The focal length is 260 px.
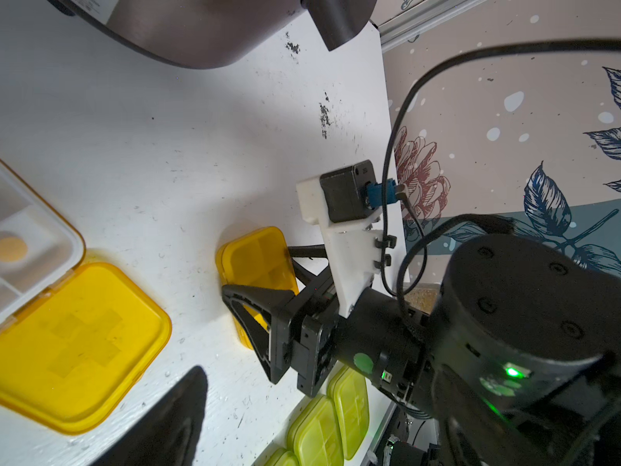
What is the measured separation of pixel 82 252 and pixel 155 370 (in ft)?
0.29

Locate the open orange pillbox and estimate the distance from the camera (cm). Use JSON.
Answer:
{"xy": [68, 346], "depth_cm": 15.2}

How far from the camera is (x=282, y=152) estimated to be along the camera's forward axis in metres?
0.30

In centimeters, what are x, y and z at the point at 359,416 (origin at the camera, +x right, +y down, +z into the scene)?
(6.8, 23.5, 36.1)

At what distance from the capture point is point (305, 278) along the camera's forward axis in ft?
0.90

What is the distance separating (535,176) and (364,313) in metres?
0.52

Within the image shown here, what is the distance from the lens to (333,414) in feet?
1.04

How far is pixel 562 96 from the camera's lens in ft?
1.46

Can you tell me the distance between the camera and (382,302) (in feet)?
0.62

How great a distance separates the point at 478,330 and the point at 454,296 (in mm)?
15

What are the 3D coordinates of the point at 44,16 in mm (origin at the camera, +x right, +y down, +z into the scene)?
(-153, -117, 152)

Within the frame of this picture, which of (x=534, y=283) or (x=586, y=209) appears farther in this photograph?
(x=586, y=209)

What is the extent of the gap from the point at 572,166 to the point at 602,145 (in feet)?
0.15

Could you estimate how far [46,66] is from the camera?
0.500 feet

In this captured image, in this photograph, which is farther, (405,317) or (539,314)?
(405,317)

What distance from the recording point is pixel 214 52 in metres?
0.17

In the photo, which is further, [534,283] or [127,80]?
[127,80]

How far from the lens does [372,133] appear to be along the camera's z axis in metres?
0.51

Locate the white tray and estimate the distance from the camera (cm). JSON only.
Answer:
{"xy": [28, 210], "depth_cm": 13.5}
